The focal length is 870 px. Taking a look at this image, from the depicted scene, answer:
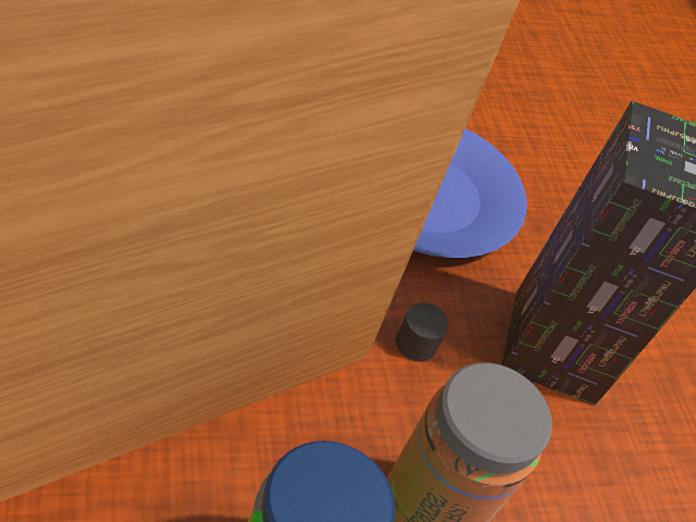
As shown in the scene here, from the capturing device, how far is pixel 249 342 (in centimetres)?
47.4

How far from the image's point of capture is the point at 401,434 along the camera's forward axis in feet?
1.793

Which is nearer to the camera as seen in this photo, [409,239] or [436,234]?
[409,239]

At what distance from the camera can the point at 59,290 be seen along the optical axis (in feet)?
1.162

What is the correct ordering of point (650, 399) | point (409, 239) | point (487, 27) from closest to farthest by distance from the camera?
point (487, 27) < point (409, 239) < point (650, 399)

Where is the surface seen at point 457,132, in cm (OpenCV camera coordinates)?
(5.3, -6.2, 42.3)

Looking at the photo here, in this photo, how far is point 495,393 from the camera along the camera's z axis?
0.432m

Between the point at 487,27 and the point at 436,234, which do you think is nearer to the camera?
the point at 487,27

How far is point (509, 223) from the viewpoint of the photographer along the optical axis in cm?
66.9

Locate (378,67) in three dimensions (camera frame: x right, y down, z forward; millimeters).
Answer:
(13, -78, 355)

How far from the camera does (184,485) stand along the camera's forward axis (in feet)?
1.618

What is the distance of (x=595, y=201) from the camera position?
1.649ft

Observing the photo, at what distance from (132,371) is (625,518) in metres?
0.317

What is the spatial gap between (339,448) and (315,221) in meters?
0.108

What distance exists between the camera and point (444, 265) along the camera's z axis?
64.6 centimetres

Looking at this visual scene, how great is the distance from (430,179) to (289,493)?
0.169 meters

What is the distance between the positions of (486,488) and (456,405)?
0.044m
